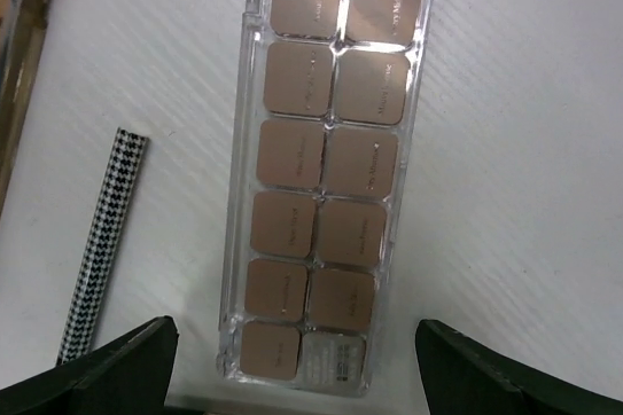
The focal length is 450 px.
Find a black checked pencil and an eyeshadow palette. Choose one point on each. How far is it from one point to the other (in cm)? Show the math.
Black checked pencil: at (127, 151), depth: about 14.3 cm
Eyeshadow palette: at (332, 60), depth: about 12.7 cm
Gap across the image: about 6.7 cm
Depth gap = 14.3 - 12.7 = 1.6 cm
Distance = sqrt(gap across the image^2 + depth gap^2) = sqrt(6.7^2 + 1.6^2) = 6.9 cm
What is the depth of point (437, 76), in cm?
13.4
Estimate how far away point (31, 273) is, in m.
0.162
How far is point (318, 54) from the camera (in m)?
0.127
